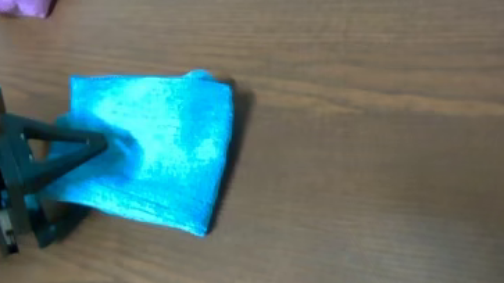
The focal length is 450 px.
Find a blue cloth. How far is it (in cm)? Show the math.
Pixel: (163, 115)
Endpoints: (123, 215), (157, 76)
Apparent span = √((157 - 123)² + (215 - 76)²) = 143 px
Physical span ≈ 12.6 cm
Depth = focal length × physical span / apparent span = 450 × 12.6 / 143 = 39.7 cm
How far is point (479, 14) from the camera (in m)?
0.390
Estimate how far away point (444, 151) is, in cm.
34.5
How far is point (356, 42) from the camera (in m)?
0.414
